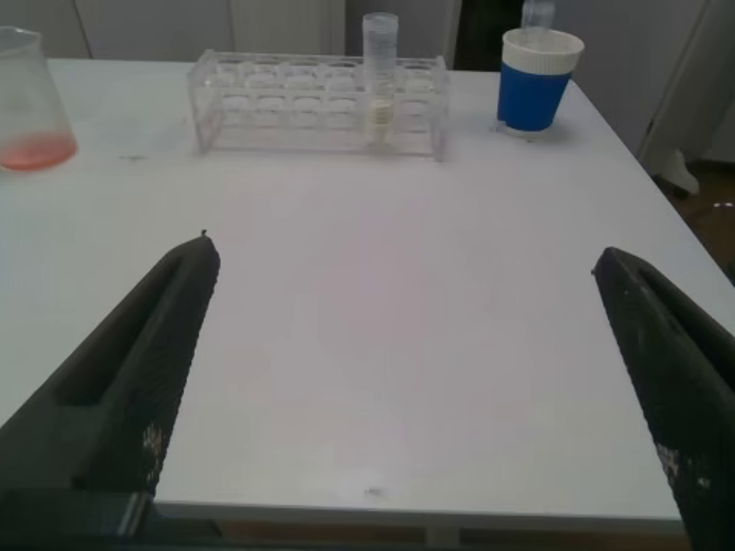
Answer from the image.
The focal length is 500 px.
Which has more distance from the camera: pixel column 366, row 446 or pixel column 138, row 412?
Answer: pixel column 366, row 446
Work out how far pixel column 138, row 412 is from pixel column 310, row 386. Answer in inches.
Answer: 8.3 inches
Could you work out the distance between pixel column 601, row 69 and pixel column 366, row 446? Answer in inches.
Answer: 62.0 inches
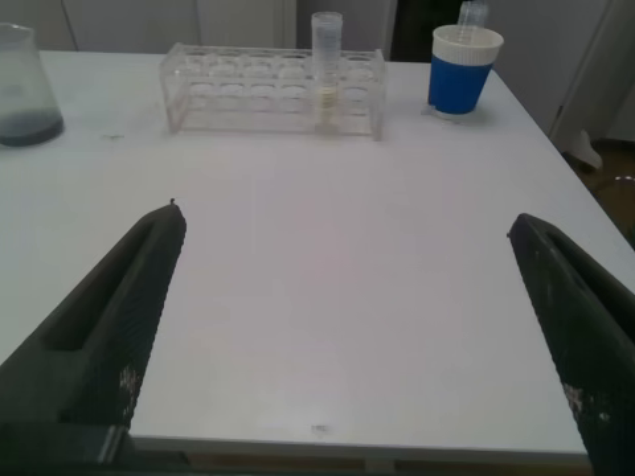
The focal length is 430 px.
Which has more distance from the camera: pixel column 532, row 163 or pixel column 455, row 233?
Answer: pixel column 532, row 163
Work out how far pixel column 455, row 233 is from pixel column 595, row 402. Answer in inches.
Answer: 11.4 inches
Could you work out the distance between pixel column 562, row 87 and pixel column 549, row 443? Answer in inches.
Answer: 62.8 inches
